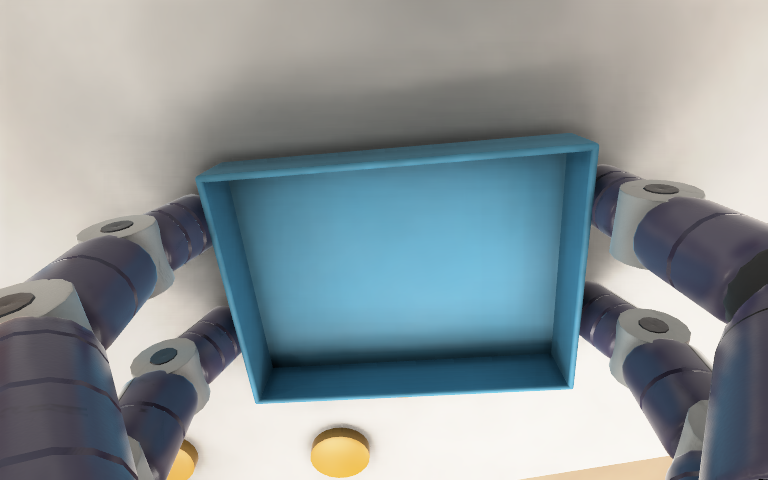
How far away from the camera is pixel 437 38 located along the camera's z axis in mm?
176

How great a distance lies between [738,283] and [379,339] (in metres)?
0.158

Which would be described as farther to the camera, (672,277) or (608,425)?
(608,425)

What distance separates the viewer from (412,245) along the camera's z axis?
204 mm

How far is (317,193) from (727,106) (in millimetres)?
193

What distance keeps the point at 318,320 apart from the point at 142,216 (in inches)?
3.92

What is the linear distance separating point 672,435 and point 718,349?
0.068m

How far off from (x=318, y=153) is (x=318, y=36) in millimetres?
49

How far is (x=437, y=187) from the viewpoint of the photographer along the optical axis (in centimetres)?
19.3

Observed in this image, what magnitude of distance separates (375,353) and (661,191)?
15.4cm

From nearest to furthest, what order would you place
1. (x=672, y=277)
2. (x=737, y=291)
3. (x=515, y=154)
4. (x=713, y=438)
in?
(x=713, y=438) < (x=737, y=291) < (x=672, y=277) < (x=515, y=154)

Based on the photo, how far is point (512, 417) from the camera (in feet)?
0.879

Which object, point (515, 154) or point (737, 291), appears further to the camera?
point (515, 154)

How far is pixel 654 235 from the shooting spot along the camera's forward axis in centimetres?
13.3

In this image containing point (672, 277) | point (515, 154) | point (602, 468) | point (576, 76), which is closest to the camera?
point (672, 277)

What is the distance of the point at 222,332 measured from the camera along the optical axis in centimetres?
19.5

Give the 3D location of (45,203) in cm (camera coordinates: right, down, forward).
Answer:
(-16.2, -1.7, 20.0)

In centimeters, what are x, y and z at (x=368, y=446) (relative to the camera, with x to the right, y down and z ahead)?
(-1.0, 13.4, 27.0)

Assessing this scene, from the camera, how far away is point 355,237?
204 millimetres

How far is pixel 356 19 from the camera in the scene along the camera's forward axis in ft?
0.564

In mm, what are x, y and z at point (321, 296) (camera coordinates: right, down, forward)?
(-32, 29, 217)

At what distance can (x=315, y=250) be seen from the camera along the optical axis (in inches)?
8.15
